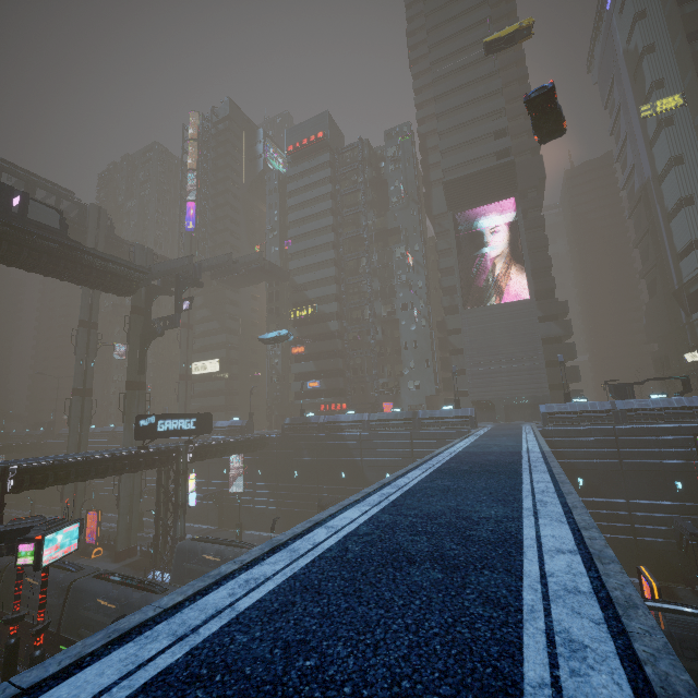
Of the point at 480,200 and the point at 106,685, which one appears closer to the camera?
the point at 106,685

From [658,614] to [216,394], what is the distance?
65783mm

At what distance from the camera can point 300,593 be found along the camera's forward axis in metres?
4.12

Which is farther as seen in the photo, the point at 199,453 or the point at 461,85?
the point at 461,85

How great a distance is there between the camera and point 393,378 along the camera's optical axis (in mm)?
52531

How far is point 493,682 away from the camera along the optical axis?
2648 millimetres

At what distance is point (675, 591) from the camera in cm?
2584

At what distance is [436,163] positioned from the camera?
56.4 m

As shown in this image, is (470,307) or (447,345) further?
(470,307)

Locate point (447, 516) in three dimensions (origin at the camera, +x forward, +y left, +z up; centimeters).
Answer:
(678, -192, -325)

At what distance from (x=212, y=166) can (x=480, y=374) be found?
234 feet

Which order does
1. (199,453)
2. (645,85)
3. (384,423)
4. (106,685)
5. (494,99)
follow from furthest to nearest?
(645,85)
(494,99)
(384,423)
(199,453)
(106,685)

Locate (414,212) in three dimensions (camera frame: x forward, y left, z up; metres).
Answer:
(54.94, -10.39, 21.55)

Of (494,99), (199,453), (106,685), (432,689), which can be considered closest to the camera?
(432,689)

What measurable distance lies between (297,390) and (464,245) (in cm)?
4267

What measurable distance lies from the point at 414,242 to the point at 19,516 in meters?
80.0

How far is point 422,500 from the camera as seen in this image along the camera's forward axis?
26.6 feet

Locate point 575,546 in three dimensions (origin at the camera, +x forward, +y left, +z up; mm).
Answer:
(5113, -3316, -2900)

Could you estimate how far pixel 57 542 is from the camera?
17.1m

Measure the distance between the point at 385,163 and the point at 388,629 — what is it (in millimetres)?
64937

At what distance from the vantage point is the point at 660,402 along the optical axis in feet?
96.6

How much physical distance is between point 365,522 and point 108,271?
38.3m

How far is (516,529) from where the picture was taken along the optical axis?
19.3ft
